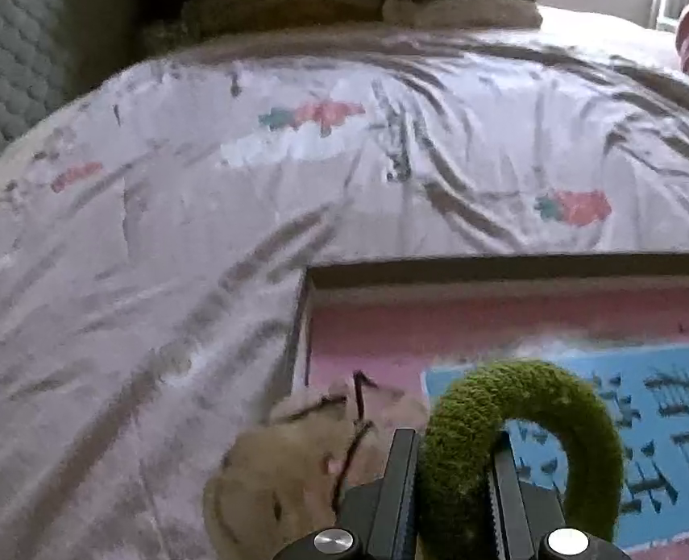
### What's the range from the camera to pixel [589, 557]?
6.4 centimetres, roughly.

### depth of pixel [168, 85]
Roughly 67.9 centimetres.

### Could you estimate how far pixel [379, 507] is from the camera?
8.8 centimetres or so.

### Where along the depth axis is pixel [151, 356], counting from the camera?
That's 26.6 centimetres.

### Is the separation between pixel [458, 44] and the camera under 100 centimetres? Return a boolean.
True

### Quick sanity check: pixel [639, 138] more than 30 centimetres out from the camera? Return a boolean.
True

